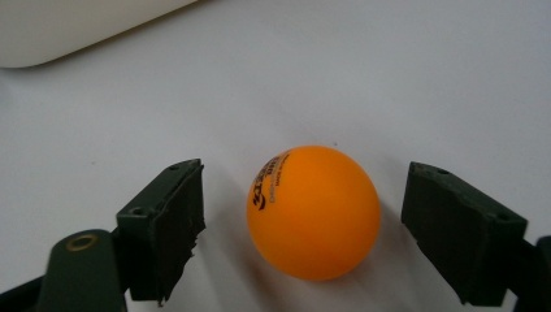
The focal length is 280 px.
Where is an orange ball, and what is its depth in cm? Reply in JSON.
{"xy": [312, 200], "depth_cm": 7.2}
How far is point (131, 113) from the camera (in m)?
0.136
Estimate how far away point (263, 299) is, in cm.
9.3
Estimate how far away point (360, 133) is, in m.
0.127
